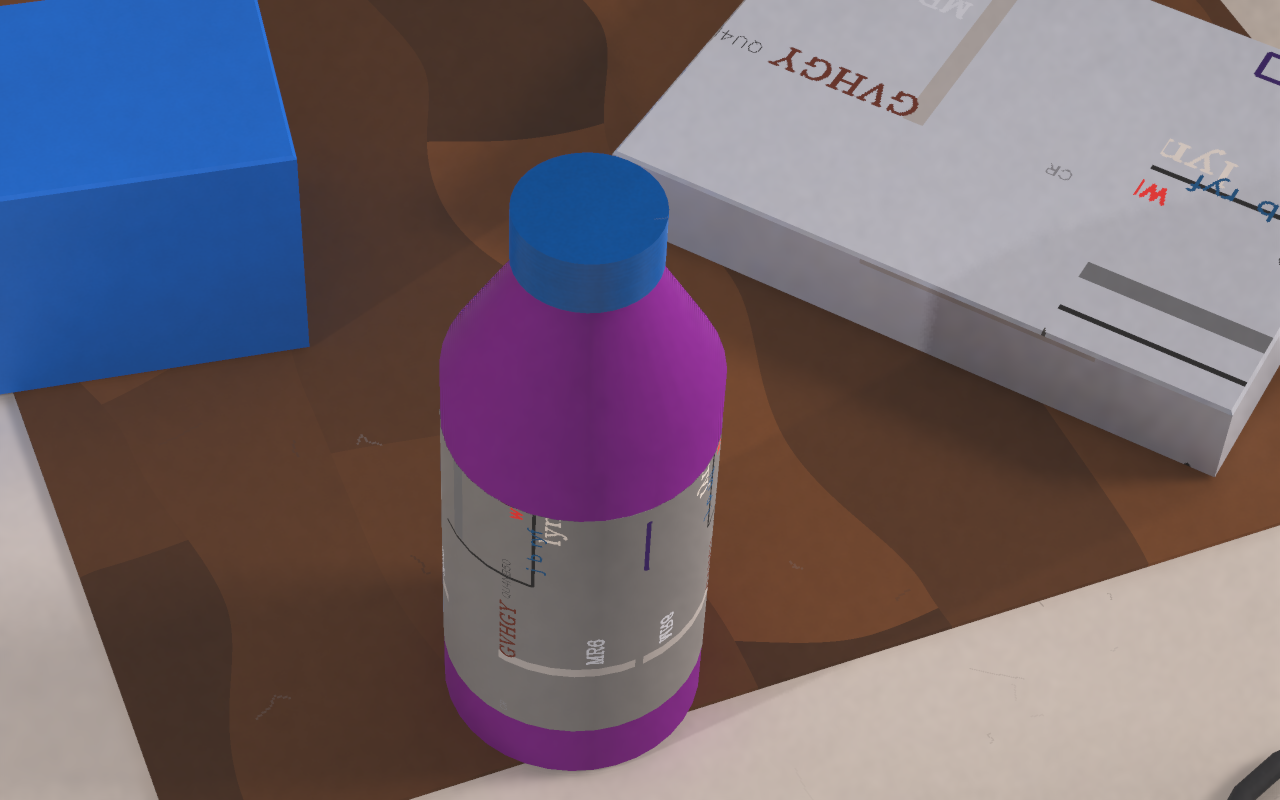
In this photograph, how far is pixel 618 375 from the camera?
549 millimetres

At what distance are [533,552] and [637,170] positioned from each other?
81mm

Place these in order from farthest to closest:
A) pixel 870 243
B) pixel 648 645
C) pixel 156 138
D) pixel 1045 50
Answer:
pixel 1045 50 > pixel 870 243 > pixel 156 138 > pixel 648 645

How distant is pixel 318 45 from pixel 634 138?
10.6cm

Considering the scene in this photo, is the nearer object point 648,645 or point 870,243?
point 648,645

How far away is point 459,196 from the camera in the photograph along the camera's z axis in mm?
747

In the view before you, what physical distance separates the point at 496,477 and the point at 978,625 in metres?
0.149

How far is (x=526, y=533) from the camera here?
0.571 meters

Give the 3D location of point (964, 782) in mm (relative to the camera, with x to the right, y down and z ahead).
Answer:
(71, 84, 633)

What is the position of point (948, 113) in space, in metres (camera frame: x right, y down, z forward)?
(0.079, -0.073, 0.740)

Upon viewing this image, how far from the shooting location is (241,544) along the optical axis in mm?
668

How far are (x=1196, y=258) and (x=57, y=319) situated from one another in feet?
0.904

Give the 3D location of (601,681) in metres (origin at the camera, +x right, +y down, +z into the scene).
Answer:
(-0.008, 0.059, 0.606)

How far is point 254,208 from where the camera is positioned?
2.197ft

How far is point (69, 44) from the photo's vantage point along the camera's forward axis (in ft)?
2.243

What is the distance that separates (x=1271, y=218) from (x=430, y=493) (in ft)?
0.724

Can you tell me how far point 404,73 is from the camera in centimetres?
77.8

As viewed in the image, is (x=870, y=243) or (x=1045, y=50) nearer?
(x=870, y=243)

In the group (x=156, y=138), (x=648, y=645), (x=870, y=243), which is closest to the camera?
(x=648, y=645)

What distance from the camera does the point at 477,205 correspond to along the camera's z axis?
74.5cm

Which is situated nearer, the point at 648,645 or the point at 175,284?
the point at 648,645

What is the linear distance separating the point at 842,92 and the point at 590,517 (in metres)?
0.215

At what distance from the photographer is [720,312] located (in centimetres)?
72.3
